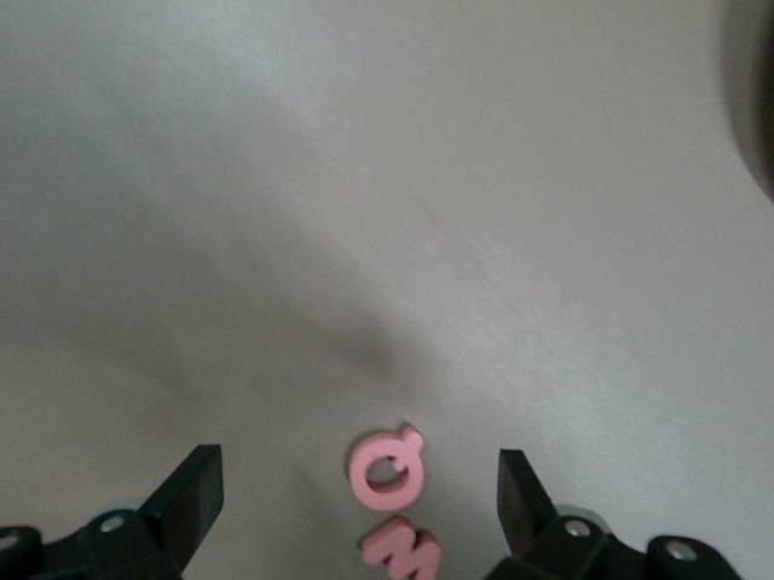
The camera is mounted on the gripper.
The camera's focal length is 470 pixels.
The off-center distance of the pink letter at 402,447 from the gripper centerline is 1.5 cm to the right.
